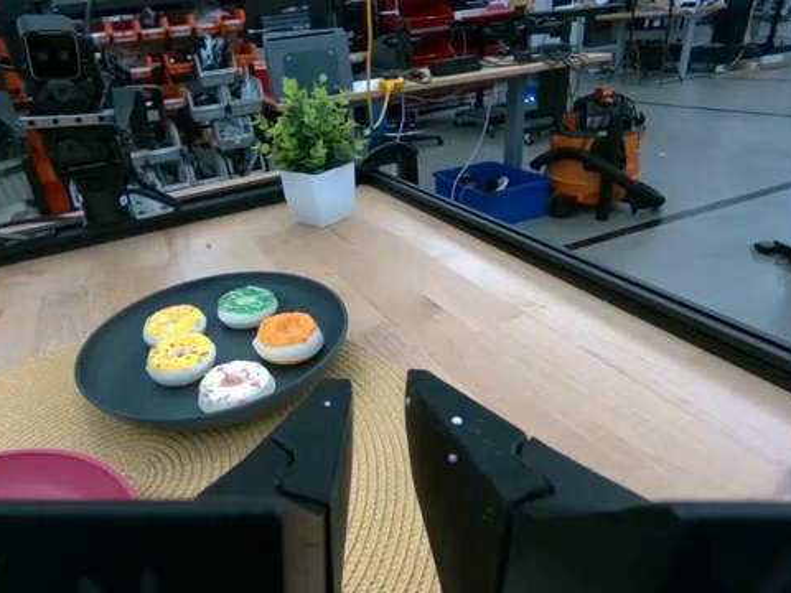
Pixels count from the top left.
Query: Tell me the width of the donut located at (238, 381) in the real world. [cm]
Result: Approximately 4.5 cm.
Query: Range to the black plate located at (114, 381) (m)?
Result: Its depth is about 0.371 m.
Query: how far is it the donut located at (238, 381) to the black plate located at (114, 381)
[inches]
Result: Best guess: 3.8 in.
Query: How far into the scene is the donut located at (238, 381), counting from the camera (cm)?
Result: Its depth is about 34.0 cm.
